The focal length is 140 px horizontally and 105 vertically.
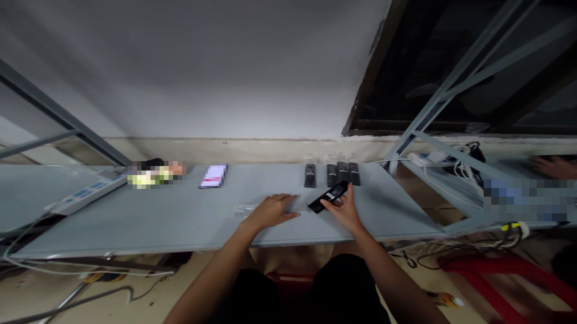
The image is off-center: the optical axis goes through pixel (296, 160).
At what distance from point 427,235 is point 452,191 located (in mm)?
214

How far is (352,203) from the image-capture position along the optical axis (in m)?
0.416

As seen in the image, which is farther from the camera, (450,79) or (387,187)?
(387,187)

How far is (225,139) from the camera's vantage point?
0.637 metres

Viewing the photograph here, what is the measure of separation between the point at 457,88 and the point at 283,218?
2.249 feet

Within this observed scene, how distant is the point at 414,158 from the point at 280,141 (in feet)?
1.961

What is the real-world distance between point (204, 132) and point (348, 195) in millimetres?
670

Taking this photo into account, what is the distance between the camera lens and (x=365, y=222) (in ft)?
1.435

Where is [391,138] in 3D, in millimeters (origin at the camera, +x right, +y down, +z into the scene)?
(444, -135, 672)

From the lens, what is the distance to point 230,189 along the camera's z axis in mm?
530

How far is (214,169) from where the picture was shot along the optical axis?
0.593 m

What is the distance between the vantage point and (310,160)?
669mm

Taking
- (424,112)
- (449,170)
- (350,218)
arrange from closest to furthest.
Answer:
(350,218)
(424,112)
(449,170)

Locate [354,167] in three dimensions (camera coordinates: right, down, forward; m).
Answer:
(0.259, 0.045, 0.645)

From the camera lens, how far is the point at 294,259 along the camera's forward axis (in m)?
0.906

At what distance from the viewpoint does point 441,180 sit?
1.781ft

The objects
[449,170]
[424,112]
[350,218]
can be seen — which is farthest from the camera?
[449,170]

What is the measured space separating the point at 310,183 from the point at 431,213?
1727mm

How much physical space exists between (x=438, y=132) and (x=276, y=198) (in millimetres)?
824

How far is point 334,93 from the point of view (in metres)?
0.512

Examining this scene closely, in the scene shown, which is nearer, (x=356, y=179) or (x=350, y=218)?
(x=350, y=218)

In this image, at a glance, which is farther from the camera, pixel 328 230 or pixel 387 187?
pixel 387 187

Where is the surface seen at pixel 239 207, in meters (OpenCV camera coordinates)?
(-0.180, 0.197, 0.455)
